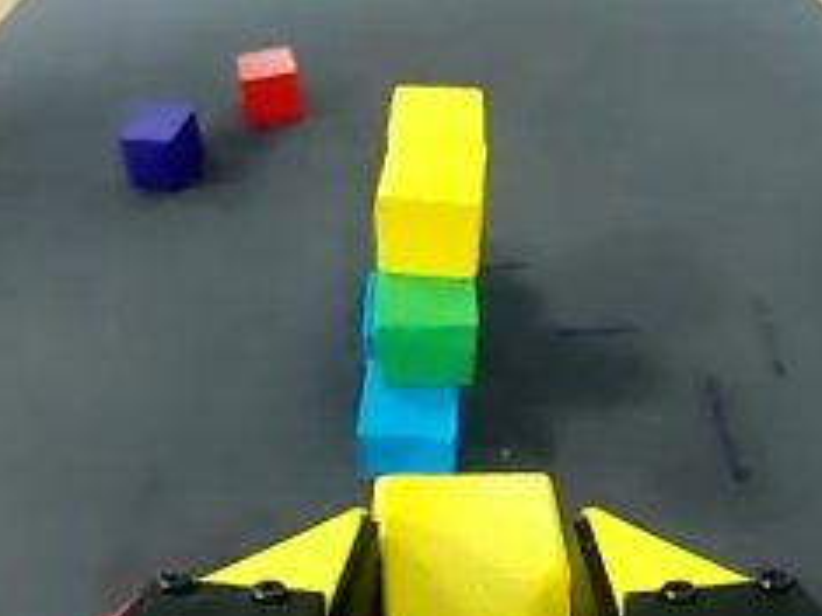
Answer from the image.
1. To get the red cube seen at [274, 68] over to the blue cube seen at [404, 425], would it have to go right or left in the image?
Right
2. In the wrist camera image, which vertical direction is the blue cube seen at [404, 425] from the purple cube seen at [166, 152]? Reply with down or up.
Down
3. Would a 2.1 centimeters gap between the fingers be too small for the yellow cube seen at [428, 187]?
Yes
4. To reach the red cube seen at [274, 68], which vertical direction in the picture must the yellow cube seen at [428, 187] travel?
Up
5. With the blue cube seen at [404, 425] as the reference, is the purple cube seen at [166, 152] to its left or right in the image?
Left
6. Which way must the yellow cube seen at [428, 187] move to reach the purple cube seen at [166, 152], left or right?
Left
7. is the purple cube seen at [166, 152] closer to the camera than the blue cube seen at [404, 425] or farther? one word please
Farther
